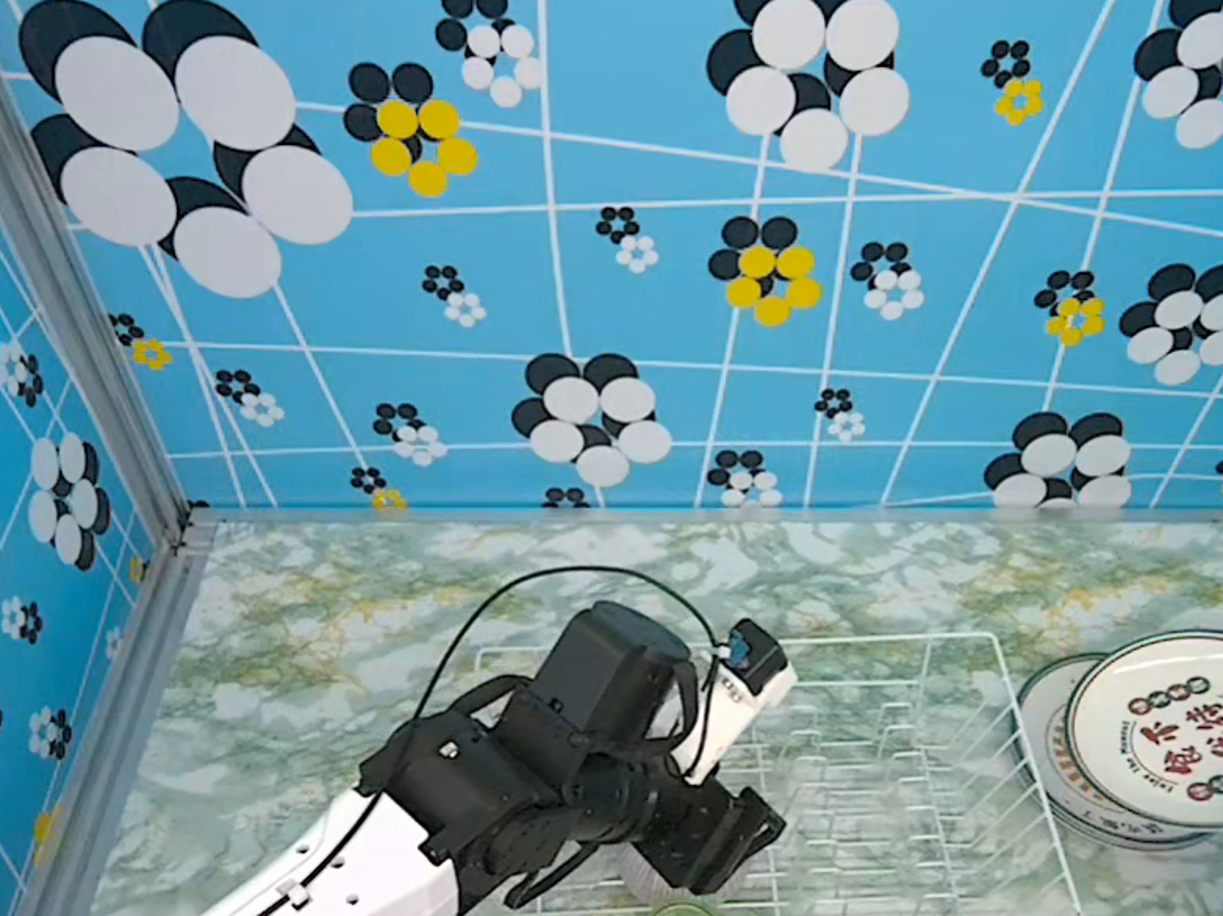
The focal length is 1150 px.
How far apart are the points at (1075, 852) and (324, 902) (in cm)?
70.1
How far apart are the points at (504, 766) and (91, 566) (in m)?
0.78
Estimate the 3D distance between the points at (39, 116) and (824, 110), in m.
0.63
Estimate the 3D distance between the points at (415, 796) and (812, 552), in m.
0.75
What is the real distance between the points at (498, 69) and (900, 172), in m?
0.34
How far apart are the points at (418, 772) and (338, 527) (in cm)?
75.4
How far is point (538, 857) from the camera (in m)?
0.55
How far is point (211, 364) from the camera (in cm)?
112.7
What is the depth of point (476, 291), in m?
1.07
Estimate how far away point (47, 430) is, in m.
1.04
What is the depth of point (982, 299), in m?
1.08
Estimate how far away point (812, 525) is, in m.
1.22
